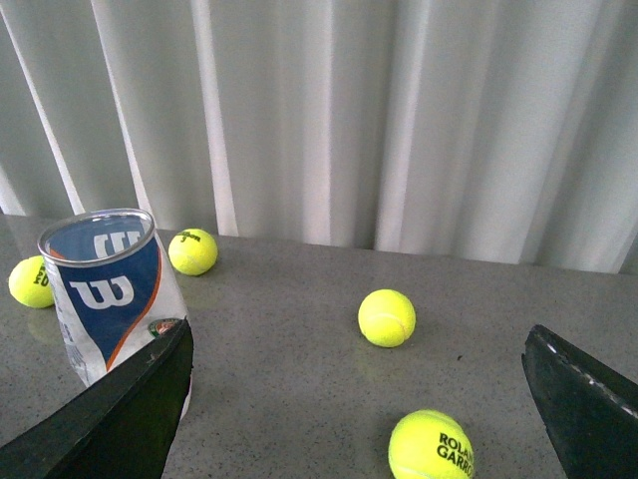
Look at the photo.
(1) From the surface at (412, 298), how far is the surface at (216, 150) in cm? Roughly is fine.
Solution: Roughly 37cm
(2) Tell me the distance between the camera and the surface at (373, 336). Measure in cm. Roughly is fine.
Solution: Roughly 46cm
(3) Say the depth of the can. Measure in cm. Roughly is fine. Not visible? Then just say "skip".
Solution: Roughly 27cm
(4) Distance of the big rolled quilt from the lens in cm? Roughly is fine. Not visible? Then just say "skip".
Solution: skip
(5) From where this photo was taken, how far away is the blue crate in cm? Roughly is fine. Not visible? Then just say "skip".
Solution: skip
